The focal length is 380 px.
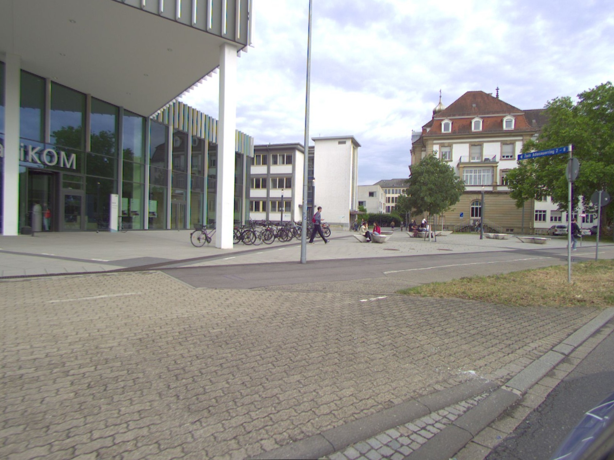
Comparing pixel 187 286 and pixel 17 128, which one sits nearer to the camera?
pixel 187 286

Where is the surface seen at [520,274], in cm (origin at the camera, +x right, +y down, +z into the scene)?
(573, 115, 1052)

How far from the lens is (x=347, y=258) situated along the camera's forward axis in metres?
13.0

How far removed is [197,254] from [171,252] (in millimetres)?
1144

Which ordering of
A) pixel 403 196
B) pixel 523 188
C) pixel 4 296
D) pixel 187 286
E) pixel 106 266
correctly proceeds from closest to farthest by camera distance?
1. pixel 4 296
2. pixel 187 286
3. pixel 106 266
4. pixel 403 196
5. pixel 523 188

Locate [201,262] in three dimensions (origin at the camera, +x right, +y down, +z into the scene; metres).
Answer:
(-2.94, 0.88, 10.53)

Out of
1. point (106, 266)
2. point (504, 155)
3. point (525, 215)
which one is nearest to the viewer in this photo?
point (106, 266)

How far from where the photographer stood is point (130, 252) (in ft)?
40.2

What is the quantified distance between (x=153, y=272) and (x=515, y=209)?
57.7 m

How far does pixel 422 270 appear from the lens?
36.3ft

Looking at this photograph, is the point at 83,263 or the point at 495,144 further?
the point at 495,144

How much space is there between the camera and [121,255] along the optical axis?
11546 millimetres

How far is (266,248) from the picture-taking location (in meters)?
15.9

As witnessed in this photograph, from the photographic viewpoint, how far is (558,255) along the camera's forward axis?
18.5 m

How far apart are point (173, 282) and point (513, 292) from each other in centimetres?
680

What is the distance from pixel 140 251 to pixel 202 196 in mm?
21662

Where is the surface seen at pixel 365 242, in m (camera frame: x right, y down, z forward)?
(3.19, 0.67, 21.00)

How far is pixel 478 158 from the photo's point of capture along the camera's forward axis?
6011cm

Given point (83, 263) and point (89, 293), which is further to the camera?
point (83, 263)

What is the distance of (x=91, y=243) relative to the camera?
1486 centimetres

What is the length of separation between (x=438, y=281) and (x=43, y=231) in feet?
68.6

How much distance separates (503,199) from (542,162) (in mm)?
13684

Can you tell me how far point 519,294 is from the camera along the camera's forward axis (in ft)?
25.2
